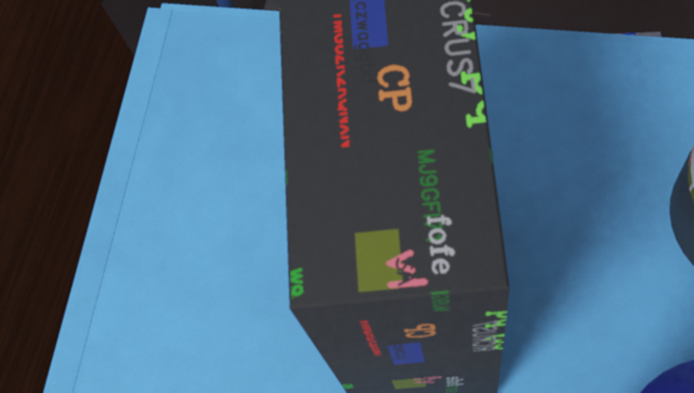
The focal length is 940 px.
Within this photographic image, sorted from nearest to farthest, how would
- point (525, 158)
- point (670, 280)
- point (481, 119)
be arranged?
point (481, 119) → point (670, 280) → point (525, 158)

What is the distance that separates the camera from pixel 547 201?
1.399 ft

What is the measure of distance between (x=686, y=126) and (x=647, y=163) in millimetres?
26

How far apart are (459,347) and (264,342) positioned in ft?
0.424

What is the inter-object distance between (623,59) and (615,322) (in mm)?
129

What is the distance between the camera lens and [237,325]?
0.423m

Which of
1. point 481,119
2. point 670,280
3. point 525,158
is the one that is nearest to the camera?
point 481,119

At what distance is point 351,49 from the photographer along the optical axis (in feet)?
0.940

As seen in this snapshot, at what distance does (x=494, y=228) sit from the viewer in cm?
25.9

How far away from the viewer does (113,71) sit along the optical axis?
1148mm

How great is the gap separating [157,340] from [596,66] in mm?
241

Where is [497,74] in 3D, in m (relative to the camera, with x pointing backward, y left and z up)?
(-0.454, -0.073, 0.058)

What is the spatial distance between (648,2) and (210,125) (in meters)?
1.767

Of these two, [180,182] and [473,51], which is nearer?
[473,51]

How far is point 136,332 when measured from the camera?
1.402 feet

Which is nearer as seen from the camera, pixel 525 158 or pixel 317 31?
pixel 317 31

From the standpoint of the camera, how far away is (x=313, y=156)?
274 millimetres

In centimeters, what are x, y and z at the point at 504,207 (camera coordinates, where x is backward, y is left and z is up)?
(-42.8, -7.2, -0.5)

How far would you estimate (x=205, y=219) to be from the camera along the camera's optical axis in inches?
17.49

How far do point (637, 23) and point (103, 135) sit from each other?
129.6cm

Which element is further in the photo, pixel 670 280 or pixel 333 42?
pixel 670 280

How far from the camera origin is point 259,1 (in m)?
2.159

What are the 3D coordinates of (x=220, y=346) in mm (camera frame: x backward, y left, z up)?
(-420, 56, -67)
